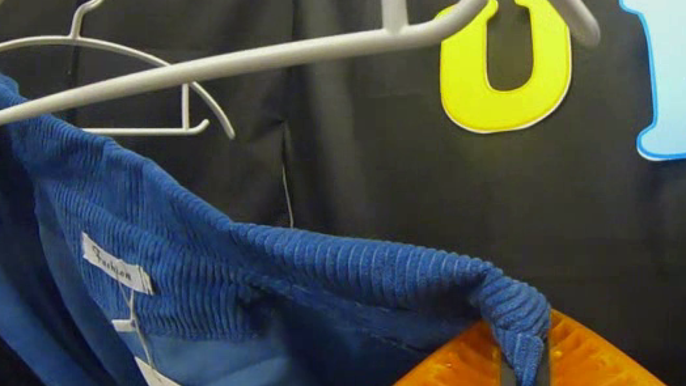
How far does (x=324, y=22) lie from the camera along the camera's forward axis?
1082 millimetres

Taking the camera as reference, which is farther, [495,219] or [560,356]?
[495,219]

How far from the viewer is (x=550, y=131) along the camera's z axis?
546 millimetres

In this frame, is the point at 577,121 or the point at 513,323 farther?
the point at 577,121

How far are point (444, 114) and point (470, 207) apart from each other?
7.84 inches

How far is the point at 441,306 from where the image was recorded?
13.0cm

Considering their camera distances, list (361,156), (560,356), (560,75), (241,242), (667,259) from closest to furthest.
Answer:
(560,356), (241,242), (667,259), (560,75), (361,156)

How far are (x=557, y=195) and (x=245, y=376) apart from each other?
0.503 m

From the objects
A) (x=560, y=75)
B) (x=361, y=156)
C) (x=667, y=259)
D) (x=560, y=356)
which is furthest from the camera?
(x=361, y=156)

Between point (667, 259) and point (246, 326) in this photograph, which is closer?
point (246, 326)

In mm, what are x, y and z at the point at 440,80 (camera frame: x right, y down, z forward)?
(175, -235, 737)

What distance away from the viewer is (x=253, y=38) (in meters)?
1.106

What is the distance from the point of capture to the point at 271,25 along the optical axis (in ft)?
3.747

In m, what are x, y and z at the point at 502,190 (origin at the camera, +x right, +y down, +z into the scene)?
(0.239, -0.002, 0.606)

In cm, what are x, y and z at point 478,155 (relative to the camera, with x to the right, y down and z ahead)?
(21.7, -6.8, 64.7)

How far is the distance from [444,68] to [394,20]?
676 millimetres

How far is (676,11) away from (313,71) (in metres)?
0.835

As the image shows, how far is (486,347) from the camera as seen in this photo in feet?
0.382

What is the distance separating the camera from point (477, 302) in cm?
12.2

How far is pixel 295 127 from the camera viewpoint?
1093 millimetres

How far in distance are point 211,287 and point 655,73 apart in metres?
0.566

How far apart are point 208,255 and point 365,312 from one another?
0.254ft

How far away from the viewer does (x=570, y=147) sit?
20.46 inches
